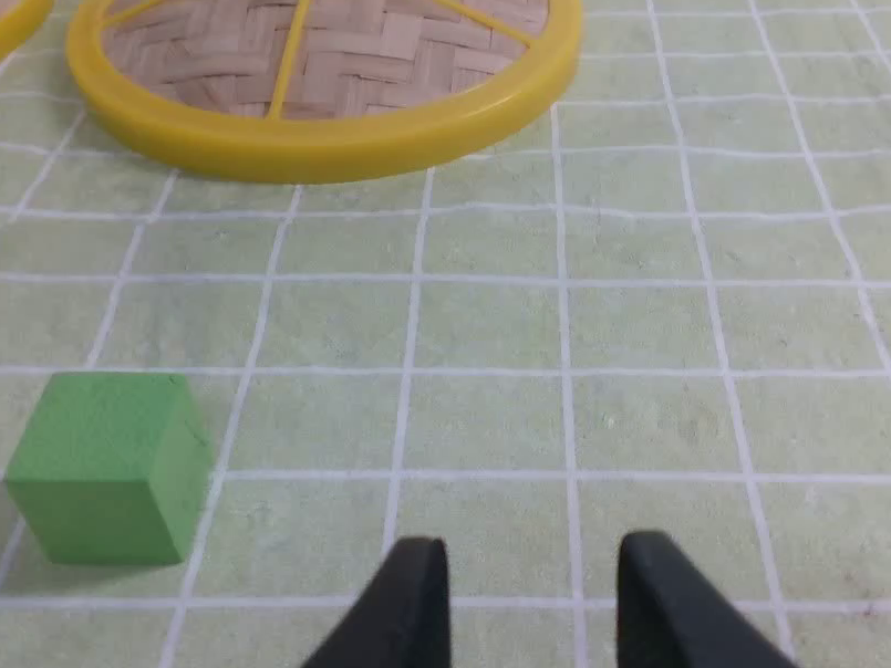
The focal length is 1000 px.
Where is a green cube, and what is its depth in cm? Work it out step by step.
Location: (111, 460)
Edge pixels: (7, 468), (209, 468)
Size in the image = 209 - 7 = 202 px
Physical size ~ 5.1 cm
Depth = focal length * physical size / size in the image = 1000 * 5.1 / 202 = 25.2 cm
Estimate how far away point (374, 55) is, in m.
0.394
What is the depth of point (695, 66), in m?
0.439
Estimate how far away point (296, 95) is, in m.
0.381
